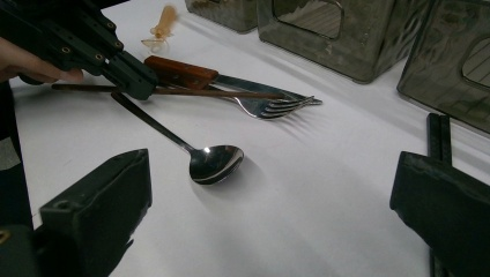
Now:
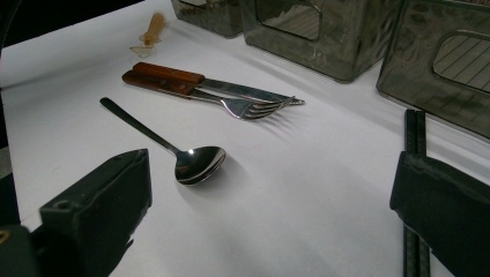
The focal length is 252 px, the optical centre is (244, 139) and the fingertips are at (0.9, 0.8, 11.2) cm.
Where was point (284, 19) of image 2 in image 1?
[299, 15]
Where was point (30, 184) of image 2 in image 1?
[41, 177]
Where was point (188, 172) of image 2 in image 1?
[204, 172]
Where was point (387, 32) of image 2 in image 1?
[410, 33]
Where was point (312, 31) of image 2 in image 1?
[328, 29]
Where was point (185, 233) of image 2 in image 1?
[200, 235]
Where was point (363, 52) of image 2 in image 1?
[384, 52]
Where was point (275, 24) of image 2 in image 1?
[291, 21]
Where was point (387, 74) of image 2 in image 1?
[409, 76]
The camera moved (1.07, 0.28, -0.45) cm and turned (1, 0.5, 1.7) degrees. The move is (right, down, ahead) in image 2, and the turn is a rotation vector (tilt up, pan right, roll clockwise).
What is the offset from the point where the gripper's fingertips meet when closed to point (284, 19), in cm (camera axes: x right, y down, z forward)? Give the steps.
Match in image 1: (299, 15)
Lens distortion: small
Without the rotation = (299, 15) rotated by (-1, -0.5, -1.7) degrees = (293, 19)
Parallax in x = 293 − 284 = 9 px, too small to triangulate
Depth ≈ 23.9 cm
Right of the camera ≈ 3.9 cm
Down from the camera ≈ -11.5 cm
Offset = (right, down, depth) − fingertips = (3.9, -11.5, 23.9) − (0.9, 0.8, 11.2) = (3.0, -12.3, 12.7) cm
Between the fingers? no
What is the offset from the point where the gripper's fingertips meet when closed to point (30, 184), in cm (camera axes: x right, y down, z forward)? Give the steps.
Match in image 1: (41, 177)
Lens distortion: small
Without the rotation = (41, 177) rotated by (-1, -0.5, -1.7) degrees = (38, 188)
Parallax in x = 38 − 30 = 8 px, too small to triangulate
Depth ≈ 20.2 cm
Right of the camera = (x − centre x) × depth / focal length = (30 − 244) × 20.2 / 252 = -17.2 cm
Down from the camera = (y − centre y) × depth / focal length = (184 − 139) × 20.2 / 252 = 3.6 cm
Offset = (right, down, depth) − fingertips = (-17.2, 3.6, 20.2) − (0.9, 0.8, 11.2) = (-18.1, 2.8, 9.0) cm
Between the fingers? no
